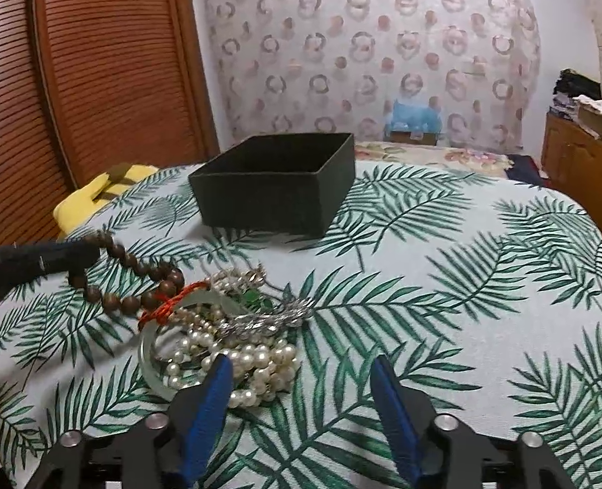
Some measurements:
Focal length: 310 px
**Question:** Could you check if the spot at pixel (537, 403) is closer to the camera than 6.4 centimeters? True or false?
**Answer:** false

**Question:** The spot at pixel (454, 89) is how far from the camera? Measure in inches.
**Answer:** I'd estimate 66.1 inches.

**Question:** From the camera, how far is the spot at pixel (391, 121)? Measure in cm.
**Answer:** The depth is 193.8 centimeters.

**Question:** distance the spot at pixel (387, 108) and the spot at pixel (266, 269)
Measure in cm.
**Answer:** approx 206.0 centimeters

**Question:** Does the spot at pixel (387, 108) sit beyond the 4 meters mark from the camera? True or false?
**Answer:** false

